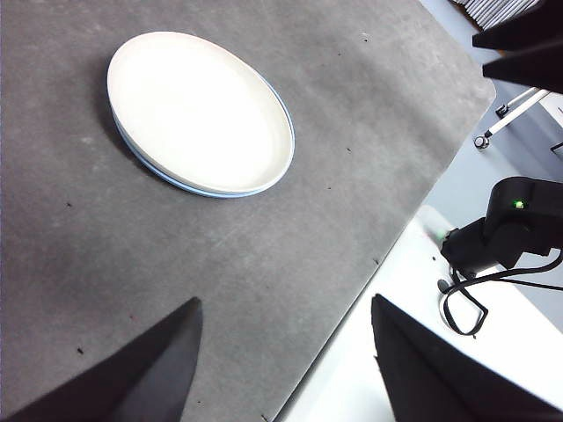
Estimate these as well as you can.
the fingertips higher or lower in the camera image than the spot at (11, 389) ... higher
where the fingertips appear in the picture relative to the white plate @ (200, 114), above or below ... below
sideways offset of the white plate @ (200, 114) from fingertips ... left by 10 cm
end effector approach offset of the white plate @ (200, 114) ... 35 cm
